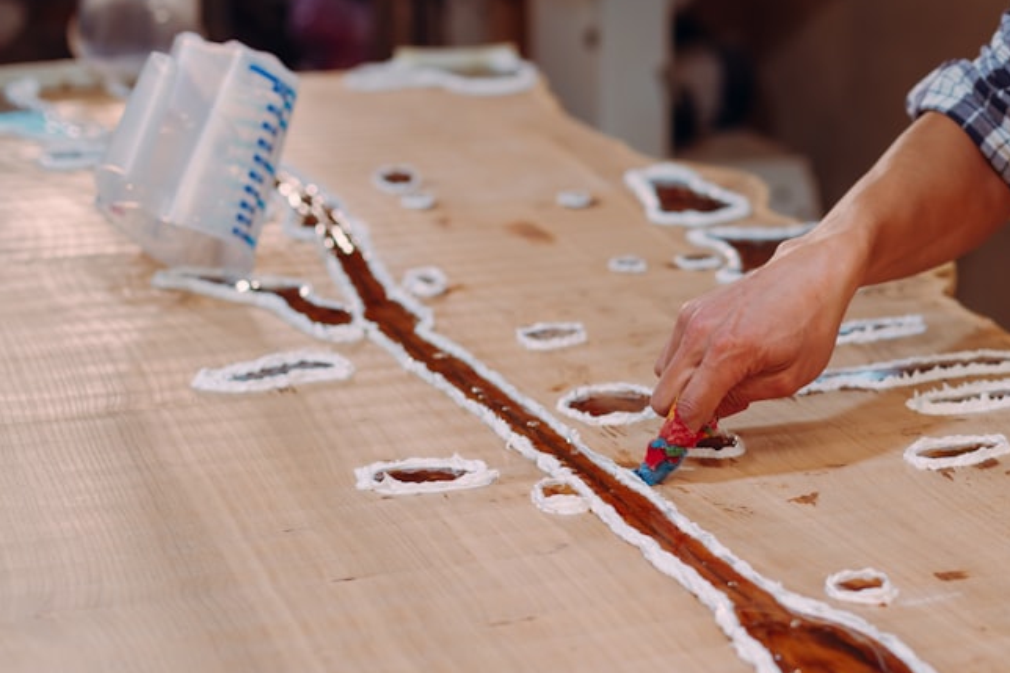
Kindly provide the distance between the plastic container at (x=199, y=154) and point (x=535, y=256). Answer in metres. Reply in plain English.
The segment joining the plastic container at (x=199, y=154) and point (x=535, y=256) has a length of 0.25 m.

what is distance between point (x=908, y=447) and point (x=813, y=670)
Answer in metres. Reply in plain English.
In the real scene, point (x=908, y=447) and point (x=813, y=670) are separated by 0.26 m, point to point.

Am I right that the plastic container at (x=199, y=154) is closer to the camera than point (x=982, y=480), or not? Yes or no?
No.

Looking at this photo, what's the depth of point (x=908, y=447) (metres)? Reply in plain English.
The scene depth at point (x=908, y=447) is 1.42 m.

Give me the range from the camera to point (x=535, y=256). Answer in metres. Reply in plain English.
Point (x=535, y=256) appears at a camera distance of 1.71 m.

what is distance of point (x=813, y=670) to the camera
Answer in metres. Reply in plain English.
Measured from the camera, point (x=813, y=670) is 1.20 m away.

